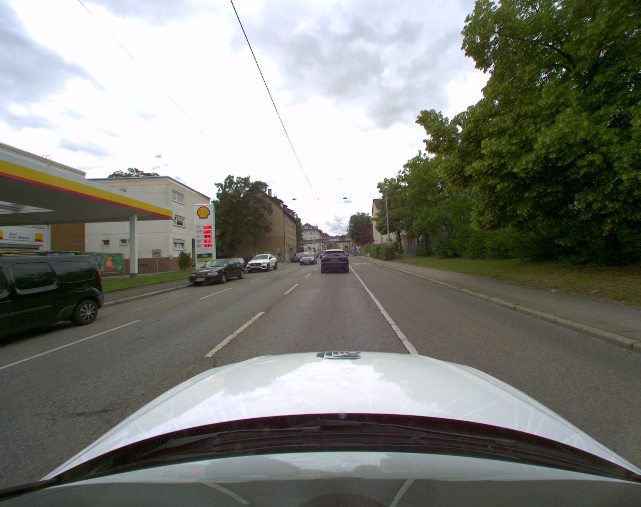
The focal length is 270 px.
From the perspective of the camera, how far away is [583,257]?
9529 millimetres

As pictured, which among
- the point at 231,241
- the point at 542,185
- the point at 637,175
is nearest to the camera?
the point at 637,175

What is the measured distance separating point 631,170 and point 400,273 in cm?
1148

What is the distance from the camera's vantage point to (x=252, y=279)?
17.0m

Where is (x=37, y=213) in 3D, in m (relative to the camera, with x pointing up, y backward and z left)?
(2.49, -17.85, 17.58)

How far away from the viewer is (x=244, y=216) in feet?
163

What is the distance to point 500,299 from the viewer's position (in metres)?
6.94

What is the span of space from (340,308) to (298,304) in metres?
1.40

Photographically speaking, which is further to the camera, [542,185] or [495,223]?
[495,223]

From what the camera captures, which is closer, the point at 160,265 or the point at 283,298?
the point at 283,298

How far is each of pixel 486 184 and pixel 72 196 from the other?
19.4 m

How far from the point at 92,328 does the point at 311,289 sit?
6876mm

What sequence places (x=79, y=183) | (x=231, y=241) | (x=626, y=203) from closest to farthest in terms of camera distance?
1. (x=626, y=203)
2. (x=79, y=183)
3. (x=231, y=241)

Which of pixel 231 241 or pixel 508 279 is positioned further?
pixel 231 241

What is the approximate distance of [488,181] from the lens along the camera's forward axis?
8.33 meters

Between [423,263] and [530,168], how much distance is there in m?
13.5

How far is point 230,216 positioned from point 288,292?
4142cm

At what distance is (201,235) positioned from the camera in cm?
2482

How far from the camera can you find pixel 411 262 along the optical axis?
23.9 meters

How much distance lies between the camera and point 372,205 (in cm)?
6445

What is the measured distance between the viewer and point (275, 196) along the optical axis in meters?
63.4

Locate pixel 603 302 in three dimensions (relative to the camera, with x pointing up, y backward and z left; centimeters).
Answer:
(-108, -573, -636)

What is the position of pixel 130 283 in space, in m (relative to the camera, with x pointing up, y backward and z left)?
(-1.55, -14.88, 9.97)
